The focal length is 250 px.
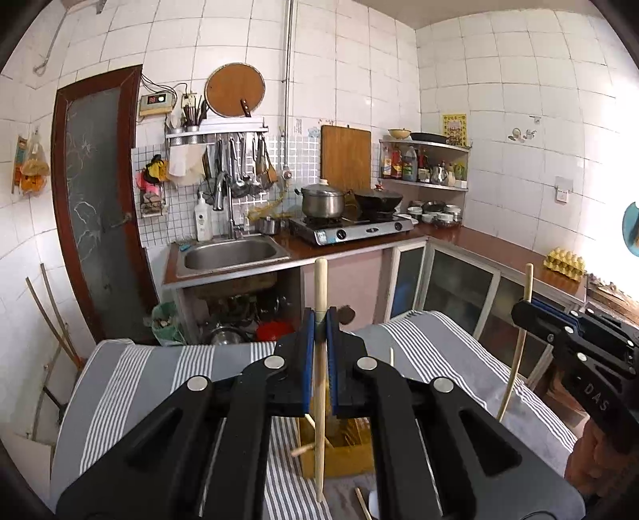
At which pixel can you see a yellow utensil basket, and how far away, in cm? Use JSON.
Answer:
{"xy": [343, 452], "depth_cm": 22.0}

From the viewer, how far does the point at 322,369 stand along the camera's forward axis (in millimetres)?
113

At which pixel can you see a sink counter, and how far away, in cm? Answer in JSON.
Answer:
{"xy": [231, 256], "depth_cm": 121.6}

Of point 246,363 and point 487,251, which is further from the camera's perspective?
point 487,251

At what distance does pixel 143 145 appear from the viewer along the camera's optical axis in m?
1.020

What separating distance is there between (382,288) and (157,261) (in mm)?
1410

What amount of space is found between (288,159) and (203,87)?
72.4cm

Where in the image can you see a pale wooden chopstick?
(319, 384)

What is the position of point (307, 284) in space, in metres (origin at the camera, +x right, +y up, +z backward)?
(-0.054, -0.135, -1.162)

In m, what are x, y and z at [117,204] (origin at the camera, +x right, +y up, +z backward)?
(-1.172, 0.297, -1.053)

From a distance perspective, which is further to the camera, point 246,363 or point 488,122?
point 488,122

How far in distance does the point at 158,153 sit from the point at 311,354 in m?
1.465

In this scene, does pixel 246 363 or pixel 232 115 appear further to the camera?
pixel 232 115

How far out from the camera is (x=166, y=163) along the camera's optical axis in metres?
1.029

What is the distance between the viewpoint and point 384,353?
535 millimetres

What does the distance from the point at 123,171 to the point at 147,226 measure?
37.3 cm

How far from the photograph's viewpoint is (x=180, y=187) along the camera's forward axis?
1218 millimetres

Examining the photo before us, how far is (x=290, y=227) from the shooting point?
145.6 centimetres

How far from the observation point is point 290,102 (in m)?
1.350

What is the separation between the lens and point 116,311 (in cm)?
121.3
